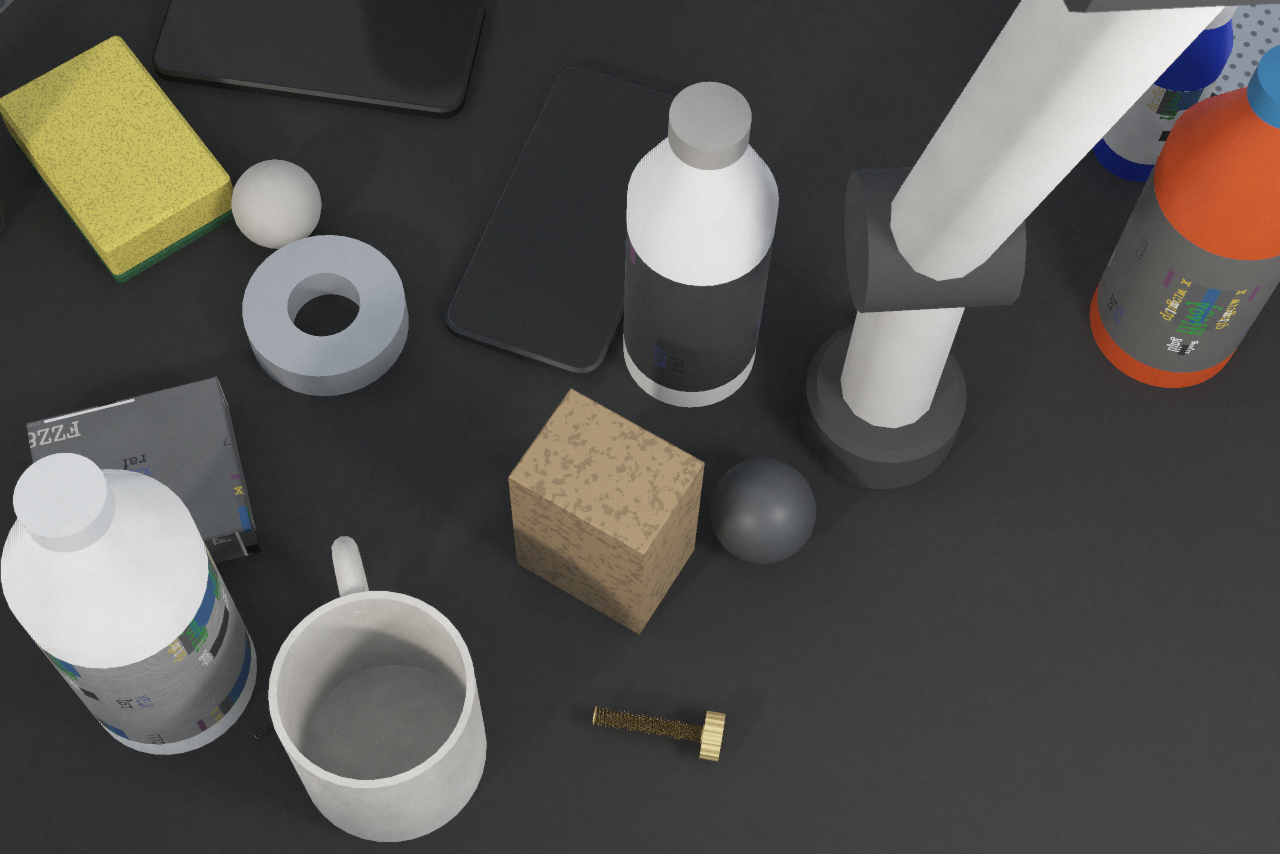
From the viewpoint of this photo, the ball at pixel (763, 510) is seventy-seven centimetres away.
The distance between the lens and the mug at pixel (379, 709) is seventy-seven centimetres.
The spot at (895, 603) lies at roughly eighty centimetres from the camera.
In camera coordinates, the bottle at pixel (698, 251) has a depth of seventy-three centimetres.
